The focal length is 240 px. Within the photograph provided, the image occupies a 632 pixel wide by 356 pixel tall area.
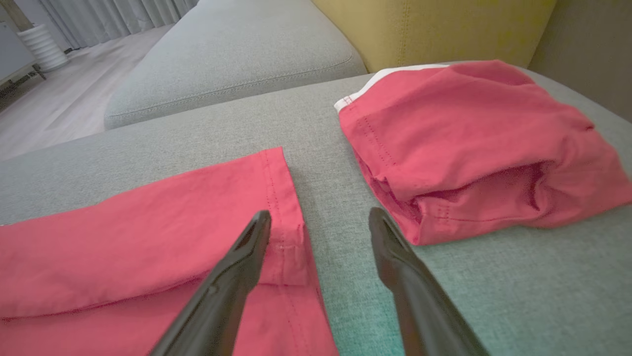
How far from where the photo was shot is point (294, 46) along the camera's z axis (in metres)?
0.492

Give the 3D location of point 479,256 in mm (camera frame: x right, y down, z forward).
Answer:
(90, 32, 133)

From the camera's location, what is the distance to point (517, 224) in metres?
0.136

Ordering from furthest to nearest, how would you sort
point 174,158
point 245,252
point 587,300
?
point 174,158, point 587,300, point 245,252

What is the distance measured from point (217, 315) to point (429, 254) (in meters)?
0.115

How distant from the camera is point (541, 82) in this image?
0.267 m

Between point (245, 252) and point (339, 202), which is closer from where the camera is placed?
point (245, 252)

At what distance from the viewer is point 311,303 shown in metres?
0.121

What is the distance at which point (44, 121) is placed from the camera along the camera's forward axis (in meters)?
1.425

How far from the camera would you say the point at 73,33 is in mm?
2739

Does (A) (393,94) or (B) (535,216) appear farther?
(A) (393,94)

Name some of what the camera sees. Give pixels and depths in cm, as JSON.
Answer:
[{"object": "garment", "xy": [147, 237], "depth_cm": 14.6}]

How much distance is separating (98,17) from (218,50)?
3.701 metres

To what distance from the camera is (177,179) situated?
0.557 ft

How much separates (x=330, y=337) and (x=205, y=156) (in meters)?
0.180

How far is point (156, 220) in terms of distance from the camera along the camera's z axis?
0.501ft

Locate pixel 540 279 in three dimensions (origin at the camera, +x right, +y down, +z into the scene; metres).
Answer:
(0.116, 0.042, 0.122)

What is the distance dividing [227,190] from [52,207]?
17.3 cm
